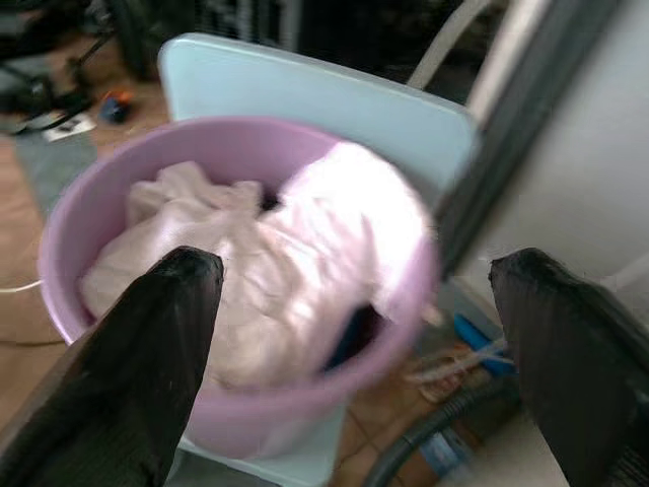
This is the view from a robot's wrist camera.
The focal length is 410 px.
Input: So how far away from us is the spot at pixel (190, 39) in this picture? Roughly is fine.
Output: 44 centimeters
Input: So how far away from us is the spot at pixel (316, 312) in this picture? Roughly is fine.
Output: 37 centimeters
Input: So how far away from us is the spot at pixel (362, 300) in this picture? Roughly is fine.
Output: 40 centimeters
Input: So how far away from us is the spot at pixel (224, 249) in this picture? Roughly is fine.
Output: 40 centimeters
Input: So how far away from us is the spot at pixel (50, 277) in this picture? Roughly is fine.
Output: 29 centimeters
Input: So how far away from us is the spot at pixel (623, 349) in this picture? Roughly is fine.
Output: 6 centimeters
